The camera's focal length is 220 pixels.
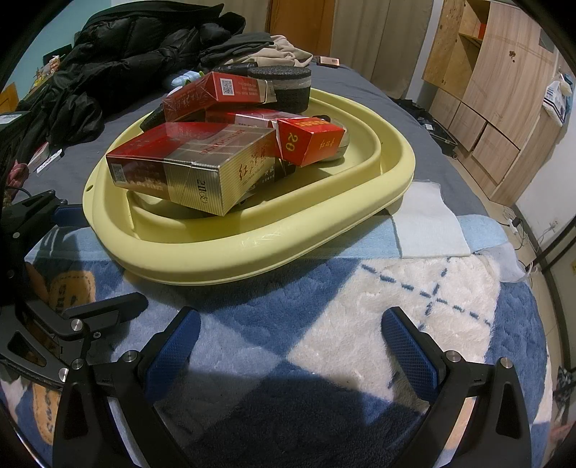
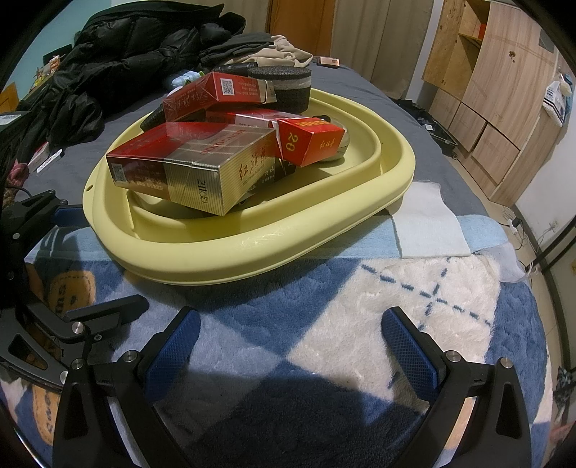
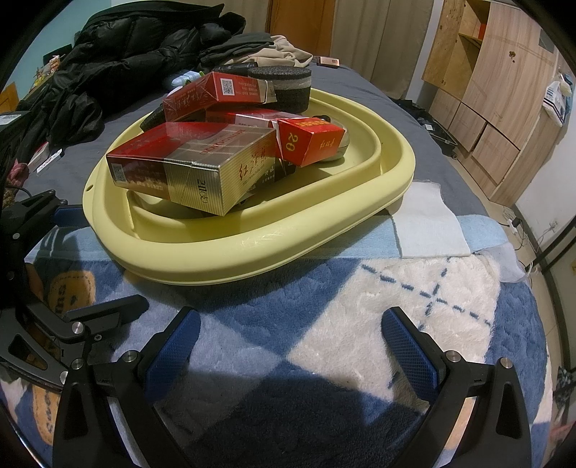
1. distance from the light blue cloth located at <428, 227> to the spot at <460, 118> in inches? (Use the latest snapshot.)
77.3 in.
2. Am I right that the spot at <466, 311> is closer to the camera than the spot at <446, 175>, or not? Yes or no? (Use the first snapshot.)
Yes.
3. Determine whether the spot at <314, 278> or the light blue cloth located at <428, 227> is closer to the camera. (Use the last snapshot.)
The spot at <314, 278>.
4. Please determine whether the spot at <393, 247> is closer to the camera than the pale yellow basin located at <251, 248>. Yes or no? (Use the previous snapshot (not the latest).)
No.
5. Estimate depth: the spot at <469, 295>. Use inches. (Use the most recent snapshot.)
4.2 in.
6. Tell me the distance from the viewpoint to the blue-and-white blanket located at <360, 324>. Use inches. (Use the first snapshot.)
4.0 in.
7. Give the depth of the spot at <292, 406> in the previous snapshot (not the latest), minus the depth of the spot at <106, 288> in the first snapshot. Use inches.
-0.9 in.
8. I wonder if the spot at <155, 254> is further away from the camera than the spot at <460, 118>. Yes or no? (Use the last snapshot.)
No.
